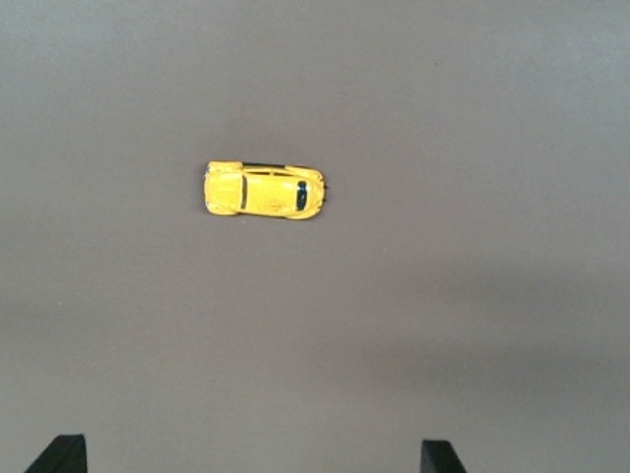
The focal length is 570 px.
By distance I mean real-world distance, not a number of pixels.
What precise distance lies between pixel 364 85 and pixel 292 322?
9.00 inches

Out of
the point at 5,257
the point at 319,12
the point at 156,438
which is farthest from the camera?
the point at 156,438

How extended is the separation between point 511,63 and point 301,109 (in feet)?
0.610

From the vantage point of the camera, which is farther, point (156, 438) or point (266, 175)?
point (156, 438)

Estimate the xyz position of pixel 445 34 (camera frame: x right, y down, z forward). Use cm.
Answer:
(11.1, -17.3, 49.2)

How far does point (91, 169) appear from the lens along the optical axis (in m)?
0.511

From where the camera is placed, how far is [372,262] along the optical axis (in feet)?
1.756

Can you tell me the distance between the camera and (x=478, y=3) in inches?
19.15

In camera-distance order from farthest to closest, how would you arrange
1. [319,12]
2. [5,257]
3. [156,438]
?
[156,438]
[5,257]
[319,12]

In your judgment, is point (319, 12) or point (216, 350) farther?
point (216, 350)

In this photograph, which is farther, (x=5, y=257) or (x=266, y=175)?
(x=5, y=257)

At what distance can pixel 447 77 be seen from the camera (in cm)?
49.9

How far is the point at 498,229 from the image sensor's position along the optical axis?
530 millimetres

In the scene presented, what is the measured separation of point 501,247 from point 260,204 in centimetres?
22.7

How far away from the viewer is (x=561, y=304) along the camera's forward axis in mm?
546

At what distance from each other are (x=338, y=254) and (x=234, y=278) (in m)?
0.101

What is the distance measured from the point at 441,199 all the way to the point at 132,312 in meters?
0.310

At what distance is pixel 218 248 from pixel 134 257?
8.0cm

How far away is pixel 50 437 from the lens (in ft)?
1.870

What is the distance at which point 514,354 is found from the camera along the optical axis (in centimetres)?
55.6

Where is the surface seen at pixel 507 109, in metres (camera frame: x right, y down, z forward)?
(0.169, -0.112, 0.506)

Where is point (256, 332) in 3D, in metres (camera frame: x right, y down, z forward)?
(-0.057, 0.093, 0.549)

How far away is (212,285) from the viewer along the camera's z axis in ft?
1.765
